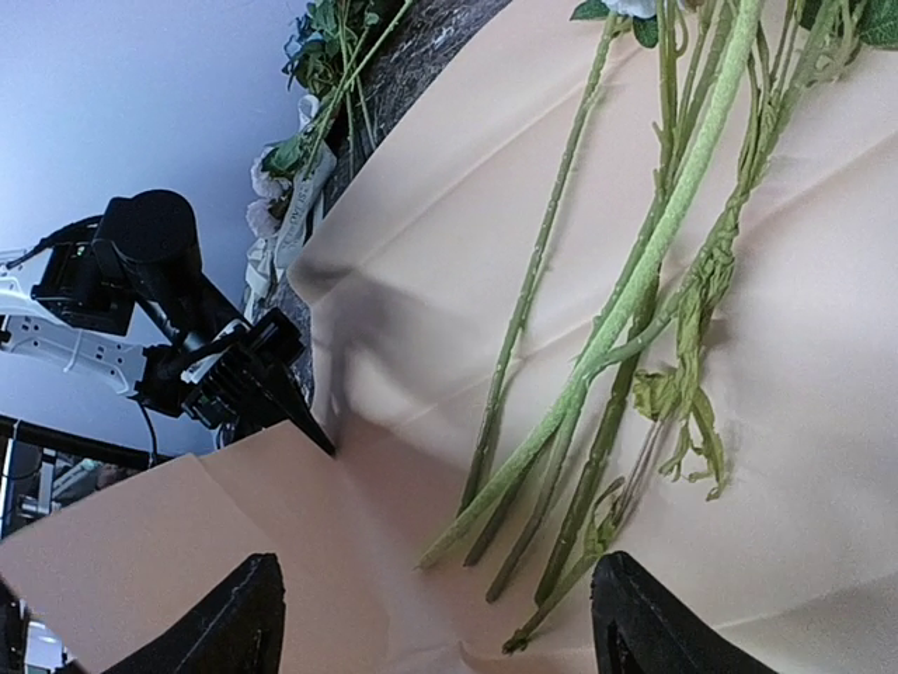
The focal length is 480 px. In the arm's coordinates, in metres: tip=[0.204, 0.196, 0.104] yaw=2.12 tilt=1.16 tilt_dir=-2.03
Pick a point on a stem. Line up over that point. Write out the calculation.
Stem: pixel (563, 441)
Going straight down, the gripper lands at: (646, 556)
Error right in the picture ≈ -0.032 m
Error up in the picture ≈ 0.050 m
Picture right, in the arm's axes = (cos(yaw), sin(yaw)) = (cos(2.12), sin(2.12)) = (-0.522, 0.853)
Picture up, in the arm's axes = (-sin(yaw), cos(yaw)) = (-0.853, -0.522)
Move = error right * picture right + error up * picture up = -0.032 * (-0.522, 0.853) + 0.050 * (-0.853, -0.522) = (-0.026, -0.053) m
New position = tip + move = (0.204, 0.196) + (-0.026, -0.053) = (0.178, 0.143) m
Length of the move = sqrt((-0.026)^2 + (-0.053)^2) = 0.059 m
Lined up already (within 0.02 m)? 0.059 >= 0.02, so no
